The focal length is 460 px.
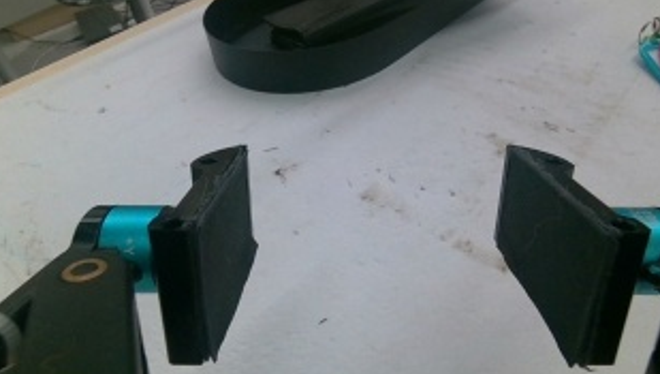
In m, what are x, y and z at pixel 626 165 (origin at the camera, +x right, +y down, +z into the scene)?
(0.140, -0.010, 0.215)

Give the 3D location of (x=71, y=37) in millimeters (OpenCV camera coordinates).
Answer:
(-1034, -599, 1829)

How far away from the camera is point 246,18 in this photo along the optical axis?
0.372m

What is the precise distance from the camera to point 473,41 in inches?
12.66

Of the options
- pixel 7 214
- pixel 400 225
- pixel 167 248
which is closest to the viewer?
pixel 167 248

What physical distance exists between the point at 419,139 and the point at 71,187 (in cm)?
19.1

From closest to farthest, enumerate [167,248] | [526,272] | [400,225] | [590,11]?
[167,248]
[526,272]
[400,225]
[590,11]

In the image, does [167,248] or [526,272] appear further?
[526,272]

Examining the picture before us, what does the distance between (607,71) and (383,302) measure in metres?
0.211

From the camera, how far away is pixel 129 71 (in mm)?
350

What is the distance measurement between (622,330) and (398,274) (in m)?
0.112

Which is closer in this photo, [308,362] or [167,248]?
[167,248]

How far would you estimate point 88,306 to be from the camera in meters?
0.061

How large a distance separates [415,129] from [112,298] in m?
0.213

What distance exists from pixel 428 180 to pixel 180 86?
7.63 inches

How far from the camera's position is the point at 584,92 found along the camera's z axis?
10.32 inches

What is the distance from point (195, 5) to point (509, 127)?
14.01 inches

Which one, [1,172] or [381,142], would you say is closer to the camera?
[381,142]

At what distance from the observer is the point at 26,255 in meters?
0.217

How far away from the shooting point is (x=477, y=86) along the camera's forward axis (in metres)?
0.280

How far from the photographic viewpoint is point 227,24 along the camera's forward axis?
0.358 meters

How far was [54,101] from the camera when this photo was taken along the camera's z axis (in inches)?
13.02

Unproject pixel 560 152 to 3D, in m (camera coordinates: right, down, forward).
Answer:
(0.114, -0.017, 0.227)
